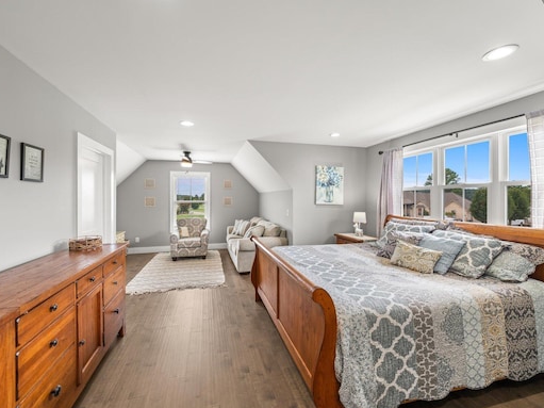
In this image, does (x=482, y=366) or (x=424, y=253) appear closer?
(x=482, y=366)

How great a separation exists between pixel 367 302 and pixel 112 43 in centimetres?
237

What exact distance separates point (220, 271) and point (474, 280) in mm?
3714

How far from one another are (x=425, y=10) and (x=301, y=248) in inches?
96.4

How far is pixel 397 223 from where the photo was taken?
337cm

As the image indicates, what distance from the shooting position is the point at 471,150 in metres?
3.10

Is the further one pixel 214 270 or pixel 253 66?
pixel 214 270

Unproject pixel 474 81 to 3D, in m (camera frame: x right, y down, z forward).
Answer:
(1.77, -1.08, 2.20)

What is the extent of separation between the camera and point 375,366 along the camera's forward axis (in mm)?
1449

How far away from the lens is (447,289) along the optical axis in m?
1.83

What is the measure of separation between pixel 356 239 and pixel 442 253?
163 cm

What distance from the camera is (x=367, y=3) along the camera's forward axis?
1295mm

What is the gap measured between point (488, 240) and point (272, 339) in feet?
7.29

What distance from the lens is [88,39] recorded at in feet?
4.96

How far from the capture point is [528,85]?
230 cm

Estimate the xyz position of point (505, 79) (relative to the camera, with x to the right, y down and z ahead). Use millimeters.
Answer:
(2005, -1078, 2178)

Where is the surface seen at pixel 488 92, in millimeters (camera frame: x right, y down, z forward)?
(2074, -1080, 2425)

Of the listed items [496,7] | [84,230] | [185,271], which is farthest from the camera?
[185,271]

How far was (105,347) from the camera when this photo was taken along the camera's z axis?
6.58ft

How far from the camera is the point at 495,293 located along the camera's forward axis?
5.86 feet

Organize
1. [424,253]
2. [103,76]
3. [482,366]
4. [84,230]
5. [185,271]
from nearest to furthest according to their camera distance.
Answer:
[482,366] → [103,76] → [424,253] → [84,230] → [185,271]

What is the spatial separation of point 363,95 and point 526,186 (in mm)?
1917

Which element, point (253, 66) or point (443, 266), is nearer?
point (253, 66)
